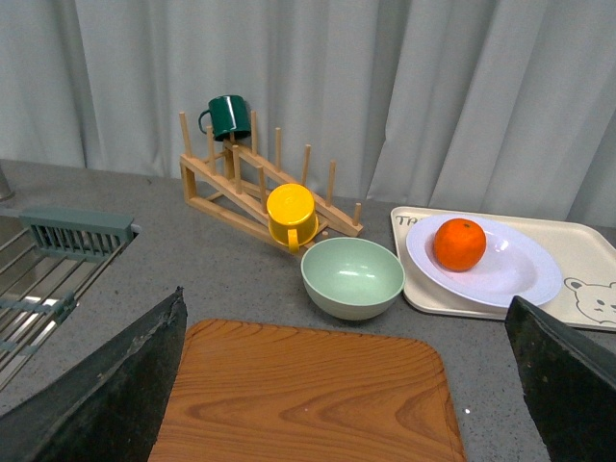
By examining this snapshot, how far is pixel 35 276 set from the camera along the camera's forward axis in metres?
0.588

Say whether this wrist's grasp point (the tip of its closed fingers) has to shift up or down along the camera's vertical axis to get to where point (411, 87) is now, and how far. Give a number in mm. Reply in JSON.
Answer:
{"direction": "up", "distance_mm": 268}

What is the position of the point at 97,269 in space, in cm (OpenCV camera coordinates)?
(-31.7, 4.9, 57.7)

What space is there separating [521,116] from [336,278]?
0.437 meters

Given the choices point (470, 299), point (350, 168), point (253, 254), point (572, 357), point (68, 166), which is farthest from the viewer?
point (68, 166)

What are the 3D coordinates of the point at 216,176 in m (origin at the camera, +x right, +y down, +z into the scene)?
(-0.153, -0.101, 0.646)

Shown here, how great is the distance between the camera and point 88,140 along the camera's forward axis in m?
0.799

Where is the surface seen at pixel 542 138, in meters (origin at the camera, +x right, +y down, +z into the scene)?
(0.413, -0.174, 0.669)

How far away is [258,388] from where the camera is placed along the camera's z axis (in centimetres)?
39.7

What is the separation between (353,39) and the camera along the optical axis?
61.2 cm

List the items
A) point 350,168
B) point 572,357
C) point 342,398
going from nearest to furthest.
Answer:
1. point 572,357
2. point 342,398
3. point 350,168

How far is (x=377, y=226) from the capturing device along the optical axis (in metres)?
0.698

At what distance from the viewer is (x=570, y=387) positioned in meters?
0.077

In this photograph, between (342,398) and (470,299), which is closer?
(342,398)

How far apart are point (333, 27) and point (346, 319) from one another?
456 mm

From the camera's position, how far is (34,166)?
816mm

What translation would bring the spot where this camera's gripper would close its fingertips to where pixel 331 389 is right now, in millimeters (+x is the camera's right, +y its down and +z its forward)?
(15, 141, 300)

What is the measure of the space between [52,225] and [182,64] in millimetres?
355

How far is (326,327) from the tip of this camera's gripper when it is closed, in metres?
0.391

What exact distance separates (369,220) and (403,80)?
0.811 feet

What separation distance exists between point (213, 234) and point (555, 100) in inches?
24.15

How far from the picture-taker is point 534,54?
1.982 feet

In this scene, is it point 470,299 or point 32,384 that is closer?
point 32,384

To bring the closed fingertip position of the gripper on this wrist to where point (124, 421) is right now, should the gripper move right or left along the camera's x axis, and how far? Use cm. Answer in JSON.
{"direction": "left", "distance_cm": 4.5}

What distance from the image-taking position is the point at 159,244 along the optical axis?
61.3 cm

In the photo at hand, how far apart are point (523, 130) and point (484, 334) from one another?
389mm

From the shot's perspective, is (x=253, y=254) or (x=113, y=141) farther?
(x=113, y=141)
